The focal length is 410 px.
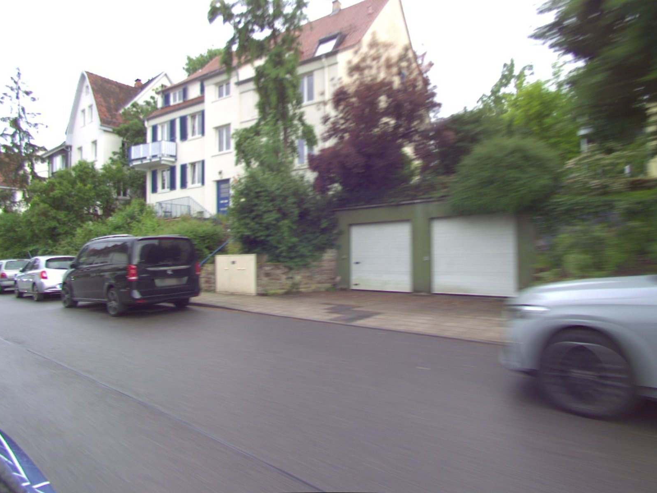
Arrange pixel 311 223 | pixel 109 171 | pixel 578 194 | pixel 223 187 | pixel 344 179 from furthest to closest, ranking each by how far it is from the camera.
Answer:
1. pixel 109 171
2. pixel 223 187
3. pixel 344 179
4. pixel 311 223
5. pixel 578 194

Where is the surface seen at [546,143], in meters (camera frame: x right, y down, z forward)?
(5.84, -2.69, 10.92)

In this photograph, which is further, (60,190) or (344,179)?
(60,190)

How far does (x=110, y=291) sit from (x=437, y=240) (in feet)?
29.0

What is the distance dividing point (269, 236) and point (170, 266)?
3.55 metres

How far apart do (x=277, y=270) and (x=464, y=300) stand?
224 inches

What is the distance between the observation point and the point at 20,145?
34002 mm

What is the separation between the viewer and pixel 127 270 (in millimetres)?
9439

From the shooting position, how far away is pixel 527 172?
398 inches

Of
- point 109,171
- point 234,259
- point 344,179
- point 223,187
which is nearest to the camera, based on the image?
point 234,259

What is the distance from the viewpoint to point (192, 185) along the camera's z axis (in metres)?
25.0

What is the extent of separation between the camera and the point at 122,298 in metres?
9.47

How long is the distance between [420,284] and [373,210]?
2.83 m

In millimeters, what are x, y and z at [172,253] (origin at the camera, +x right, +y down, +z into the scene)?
(-3762, 160, 9921)

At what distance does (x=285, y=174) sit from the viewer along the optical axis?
48.6 feet

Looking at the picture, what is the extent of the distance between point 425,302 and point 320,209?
6.15 metres

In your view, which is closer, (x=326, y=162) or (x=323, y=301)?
(x=323, y=301)

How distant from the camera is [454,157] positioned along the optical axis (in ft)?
44.8

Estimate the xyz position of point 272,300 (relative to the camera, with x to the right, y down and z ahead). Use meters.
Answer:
(-1.49, 1.40, 11.02)

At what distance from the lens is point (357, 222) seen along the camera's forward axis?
553 inches

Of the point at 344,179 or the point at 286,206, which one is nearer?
the point at 286,206

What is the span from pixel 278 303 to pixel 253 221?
11.4ft

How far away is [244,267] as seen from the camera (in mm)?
12941
